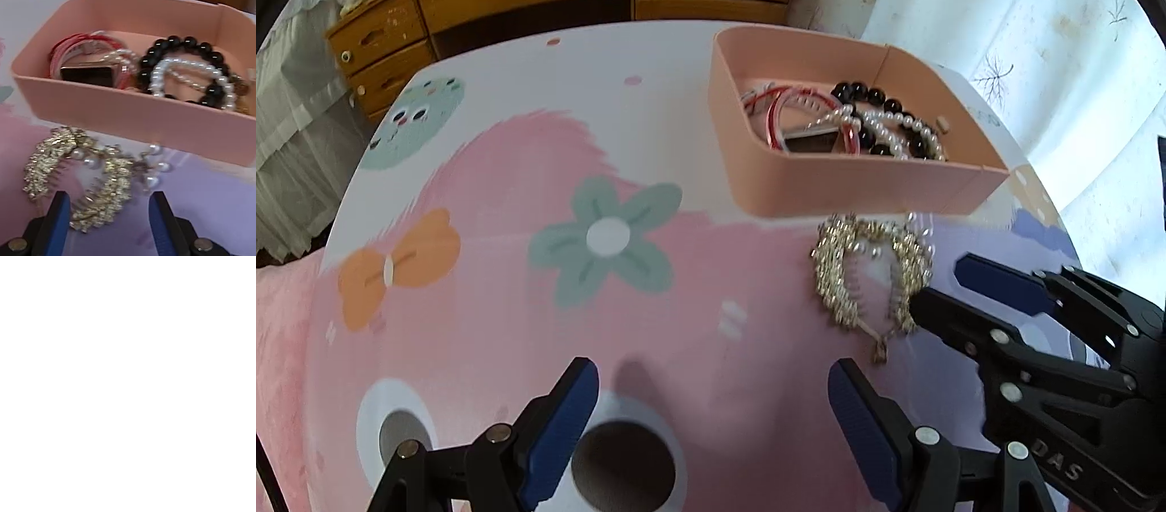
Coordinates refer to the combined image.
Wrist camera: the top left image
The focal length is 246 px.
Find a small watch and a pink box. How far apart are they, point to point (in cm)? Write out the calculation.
Small watch: at (86, 74), depth ≈ 18.2 cm
Pink box: at (148, 114), depth ≈ 14.2 cm
Offset in the image plane ≈ 5.2 cm
Depth offset = 18.2 − 14.2 = 4.0 cm
Straight-line distance = √(offset in the image plane² + depth offset²) = √(5.2² + 4.0²) = 6.6 cm
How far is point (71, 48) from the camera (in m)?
0.185
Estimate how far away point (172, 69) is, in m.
0.200
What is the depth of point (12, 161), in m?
0.169
